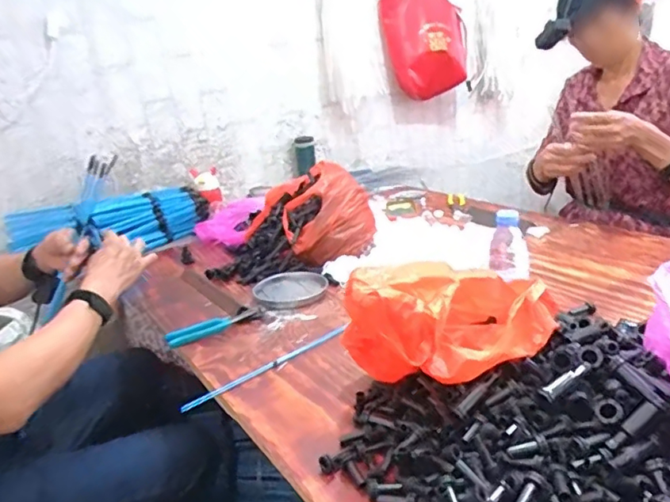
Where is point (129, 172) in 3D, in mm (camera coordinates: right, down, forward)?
(-556, -213, 1482)

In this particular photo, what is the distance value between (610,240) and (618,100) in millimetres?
420

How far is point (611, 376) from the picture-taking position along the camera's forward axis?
1.816 ft

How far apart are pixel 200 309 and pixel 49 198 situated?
2.101 feet

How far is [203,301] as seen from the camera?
3.353 ft

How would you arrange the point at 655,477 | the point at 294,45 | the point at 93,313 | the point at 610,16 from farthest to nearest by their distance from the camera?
the point at 294,45
the point at 610,16
the point at 93,313
the point at 655,477

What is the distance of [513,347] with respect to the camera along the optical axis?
588 millimetres

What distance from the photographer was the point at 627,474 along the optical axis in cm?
47.3

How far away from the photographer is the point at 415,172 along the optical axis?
1834 millimetres

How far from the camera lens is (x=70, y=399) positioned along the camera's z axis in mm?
1070

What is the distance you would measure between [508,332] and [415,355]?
111 millimetres

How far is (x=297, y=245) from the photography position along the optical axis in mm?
1050

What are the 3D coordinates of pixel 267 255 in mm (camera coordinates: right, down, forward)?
(-136, 9, 1103)

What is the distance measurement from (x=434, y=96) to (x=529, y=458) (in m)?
1.535

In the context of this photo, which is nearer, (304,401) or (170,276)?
(304,401)

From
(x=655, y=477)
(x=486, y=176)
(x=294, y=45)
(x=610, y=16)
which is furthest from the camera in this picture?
(x=486, y=176)

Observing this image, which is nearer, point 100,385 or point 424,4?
point 100,385

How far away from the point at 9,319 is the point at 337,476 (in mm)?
923

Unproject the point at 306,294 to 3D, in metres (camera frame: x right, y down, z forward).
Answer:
(-0.051, 0.079, 0.981)

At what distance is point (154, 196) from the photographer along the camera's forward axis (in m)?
1.472

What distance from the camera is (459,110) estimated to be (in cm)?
200.8

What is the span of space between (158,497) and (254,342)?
0.280 m

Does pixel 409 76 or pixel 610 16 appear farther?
pixel 409 76
